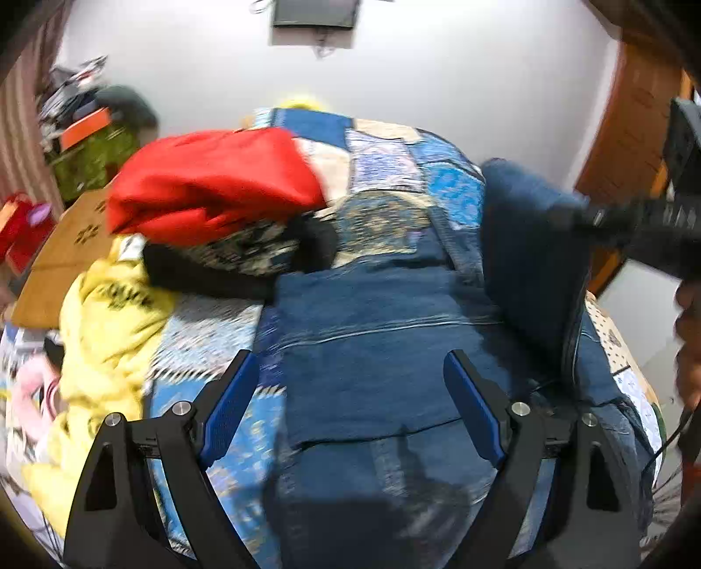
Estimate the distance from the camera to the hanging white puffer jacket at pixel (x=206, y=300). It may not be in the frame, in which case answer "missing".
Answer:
missing
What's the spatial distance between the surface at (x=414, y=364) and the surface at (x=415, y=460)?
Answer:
8.2 centimeters.
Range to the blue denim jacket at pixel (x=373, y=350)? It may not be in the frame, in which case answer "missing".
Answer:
22.9 centimeters.
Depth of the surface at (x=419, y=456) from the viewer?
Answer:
14.9 centimeters.
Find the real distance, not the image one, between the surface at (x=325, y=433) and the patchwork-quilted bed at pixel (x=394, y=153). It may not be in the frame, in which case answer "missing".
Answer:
64.7 centimeters.
